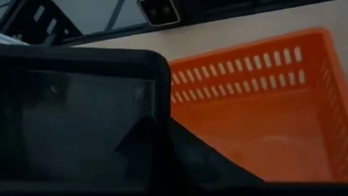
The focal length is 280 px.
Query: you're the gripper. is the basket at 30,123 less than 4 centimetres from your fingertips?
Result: No
